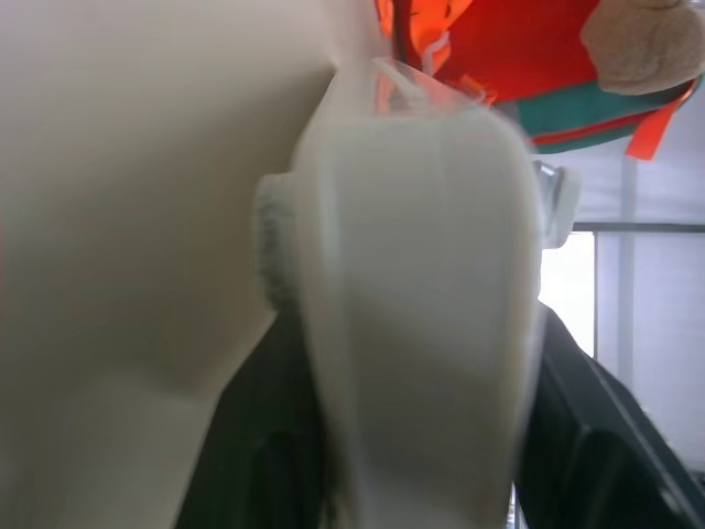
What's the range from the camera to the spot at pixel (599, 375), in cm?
6.4 cm
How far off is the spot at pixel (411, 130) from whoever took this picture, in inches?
2.4 in
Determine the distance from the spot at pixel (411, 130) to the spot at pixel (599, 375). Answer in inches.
1.8 in
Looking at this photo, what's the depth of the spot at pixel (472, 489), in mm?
65 mm
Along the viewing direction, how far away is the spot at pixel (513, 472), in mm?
65 mm
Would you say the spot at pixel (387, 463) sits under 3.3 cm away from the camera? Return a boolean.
false
